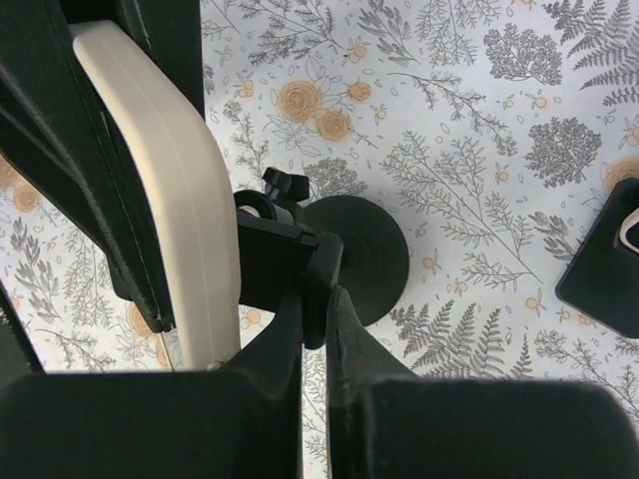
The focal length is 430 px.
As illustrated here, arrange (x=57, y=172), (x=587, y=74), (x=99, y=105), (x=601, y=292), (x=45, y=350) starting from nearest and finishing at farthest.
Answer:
(x=99, y=105) < (x=57, y=172) < (x=601, y=292) < (x=587, y=74) < (x=45, y=350)

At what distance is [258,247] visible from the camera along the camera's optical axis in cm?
14.0

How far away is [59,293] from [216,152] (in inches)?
16.40

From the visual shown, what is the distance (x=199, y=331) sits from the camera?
7.2 cm

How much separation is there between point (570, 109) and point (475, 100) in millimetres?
78

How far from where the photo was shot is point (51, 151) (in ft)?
0.331

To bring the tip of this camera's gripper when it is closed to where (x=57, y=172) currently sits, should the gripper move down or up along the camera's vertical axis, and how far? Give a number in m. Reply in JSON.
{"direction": "up", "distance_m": 0.039}

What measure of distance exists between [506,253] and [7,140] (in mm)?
340

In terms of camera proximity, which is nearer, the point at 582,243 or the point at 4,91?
the point at 4,91

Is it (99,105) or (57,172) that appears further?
(57,172)

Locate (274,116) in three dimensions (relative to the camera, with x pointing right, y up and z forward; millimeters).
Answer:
(-42, 113, 398)

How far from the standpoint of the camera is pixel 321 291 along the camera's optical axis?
0.130m

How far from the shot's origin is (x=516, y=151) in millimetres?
365

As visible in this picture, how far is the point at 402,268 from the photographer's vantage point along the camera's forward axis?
360mm

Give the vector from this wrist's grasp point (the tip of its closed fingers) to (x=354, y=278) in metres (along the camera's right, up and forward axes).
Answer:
(0.030, -0.013, 0.208)

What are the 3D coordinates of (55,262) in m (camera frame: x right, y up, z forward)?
(-0.252, -0.022, 0.410)

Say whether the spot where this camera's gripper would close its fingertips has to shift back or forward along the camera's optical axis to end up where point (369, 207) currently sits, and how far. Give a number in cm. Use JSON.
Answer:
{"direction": "forward", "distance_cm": 21.5}

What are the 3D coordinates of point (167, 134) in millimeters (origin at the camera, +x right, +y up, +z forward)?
(-21, 15, 61)

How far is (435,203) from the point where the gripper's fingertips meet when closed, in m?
0.246

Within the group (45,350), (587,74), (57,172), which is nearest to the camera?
(57,172)

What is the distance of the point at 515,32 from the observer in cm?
37.7

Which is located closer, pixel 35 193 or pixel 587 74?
pixel 587 74

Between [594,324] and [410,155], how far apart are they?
0.202m

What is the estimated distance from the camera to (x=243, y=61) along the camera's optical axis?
409 millimetres

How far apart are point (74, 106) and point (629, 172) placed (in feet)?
1.324

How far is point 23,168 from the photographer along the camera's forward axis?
0.398ft
